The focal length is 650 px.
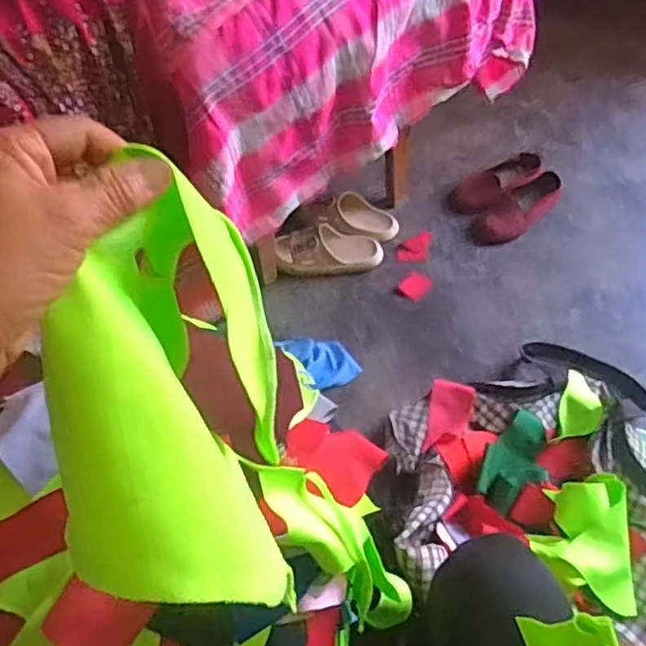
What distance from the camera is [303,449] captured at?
546 millimetres

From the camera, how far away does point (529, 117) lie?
1.638 m

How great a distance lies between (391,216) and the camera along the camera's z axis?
1.388 metres

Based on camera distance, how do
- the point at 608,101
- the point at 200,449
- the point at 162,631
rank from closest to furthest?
the point at 200,449
the point at 162,631
the point at 608,101

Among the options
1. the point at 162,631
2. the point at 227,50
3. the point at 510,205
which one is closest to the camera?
the point at 162,631

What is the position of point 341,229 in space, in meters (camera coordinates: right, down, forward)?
(0.038, -0.193, 1.345)

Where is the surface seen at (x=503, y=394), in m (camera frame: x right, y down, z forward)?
(0.291, 0.115, 1.050)

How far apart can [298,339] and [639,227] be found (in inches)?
31.26

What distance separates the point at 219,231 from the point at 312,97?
61.3 centimetres

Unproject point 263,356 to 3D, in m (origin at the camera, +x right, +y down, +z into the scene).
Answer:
(-0.034, 0.019, 0.369)

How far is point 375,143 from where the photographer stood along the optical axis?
1019 mm

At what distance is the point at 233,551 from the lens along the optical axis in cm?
31.5

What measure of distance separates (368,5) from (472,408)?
2.032ft

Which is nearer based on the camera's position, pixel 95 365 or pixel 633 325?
pixel 95 365

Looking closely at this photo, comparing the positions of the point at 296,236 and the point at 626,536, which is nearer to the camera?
the point at 626,536

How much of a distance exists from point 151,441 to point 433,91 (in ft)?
2.954

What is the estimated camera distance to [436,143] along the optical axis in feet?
5.181

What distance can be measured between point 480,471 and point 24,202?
0.851 meters

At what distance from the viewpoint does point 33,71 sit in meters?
0.762

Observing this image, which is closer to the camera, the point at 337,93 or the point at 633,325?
the point at 337,93

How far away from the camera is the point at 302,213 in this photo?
1340 mm

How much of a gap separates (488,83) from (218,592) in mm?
1235

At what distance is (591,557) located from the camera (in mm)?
894
